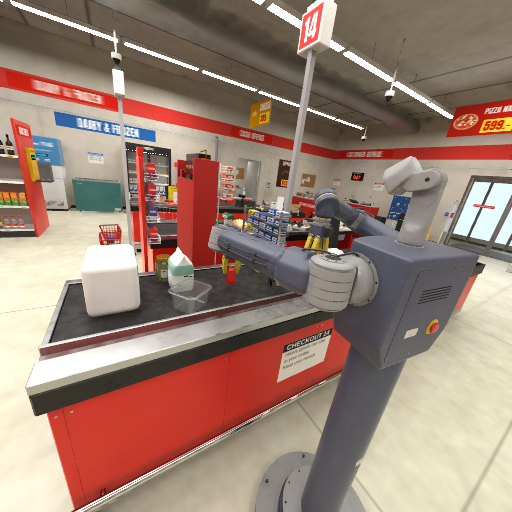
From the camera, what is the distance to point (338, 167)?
10871 millimetres

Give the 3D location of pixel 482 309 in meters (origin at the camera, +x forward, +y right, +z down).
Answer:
(3.382, 3.456, 0.816)

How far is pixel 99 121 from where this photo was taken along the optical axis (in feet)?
20.304

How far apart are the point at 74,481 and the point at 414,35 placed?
6.530m

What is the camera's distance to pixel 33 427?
1271 millimetres

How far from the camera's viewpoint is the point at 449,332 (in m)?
2.687

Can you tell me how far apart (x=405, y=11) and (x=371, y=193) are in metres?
6.850

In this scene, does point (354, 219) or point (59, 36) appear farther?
point (59, 36)

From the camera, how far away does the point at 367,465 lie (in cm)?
128.7

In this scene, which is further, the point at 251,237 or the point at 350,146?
the point at 350,146

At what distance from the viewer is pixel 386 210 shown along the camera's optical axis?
9092mm

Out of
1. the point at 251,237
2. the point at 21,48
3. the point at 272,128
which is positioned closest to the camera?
the point at 251,237

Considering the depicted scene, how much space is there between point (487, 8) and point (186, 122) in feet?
22.865

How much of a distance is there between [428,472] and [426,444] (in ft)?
0.593

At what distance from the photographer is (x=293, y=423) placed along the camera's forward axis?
146.2 cm

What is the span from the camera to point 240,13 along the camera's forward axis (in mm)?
3833

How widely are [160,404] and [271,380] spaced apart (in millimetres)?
614

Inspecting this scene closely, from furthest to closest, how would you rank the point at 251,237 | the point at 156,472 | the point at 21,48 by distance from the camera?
the point at 21,48 → the point at 156,472 → the point at 251,237

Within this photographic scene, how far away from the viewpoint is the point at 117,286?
93.1 centimetres

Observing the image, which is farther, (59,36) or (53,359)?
(59,36)

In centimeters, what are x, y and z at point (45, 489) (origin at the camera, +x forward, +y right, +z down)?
(104.4, -99.1, 110.0)

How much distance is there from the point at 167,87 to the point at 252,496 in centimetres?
882.7

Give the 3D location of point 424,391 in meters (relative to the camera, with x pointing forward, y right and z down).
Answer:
(1.826, 1.388, 1.116)
